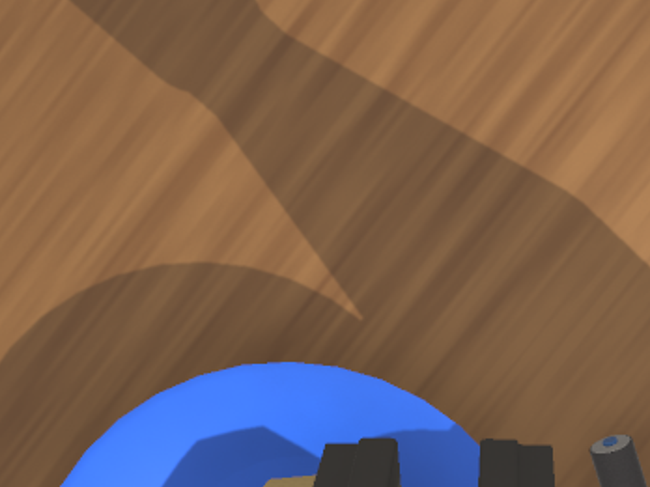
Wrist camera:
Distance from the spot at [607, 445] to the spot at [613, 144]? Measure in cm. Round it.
That's roughly 10 centimeters.
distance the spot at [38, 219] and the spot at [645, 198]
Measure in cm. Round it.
Around 19 centimeters.
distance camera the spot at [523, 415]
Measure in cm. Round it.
The spot at [523, 415] sits about 23 centimeters away.
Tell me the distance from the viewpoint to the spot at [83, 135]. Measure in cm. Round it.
The spot at [83, 135] sits about 26 centimeters away.
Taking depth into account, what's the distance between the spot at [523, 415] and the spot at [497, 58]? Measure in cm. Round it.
Roughly 12 centimeters.
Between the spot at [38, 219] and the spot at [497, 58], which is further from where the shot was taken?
The spot at [38, 219] is farther.
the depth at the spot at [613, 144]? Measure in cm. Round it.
The spot at [613, 144] sits about 22 centimeters away.
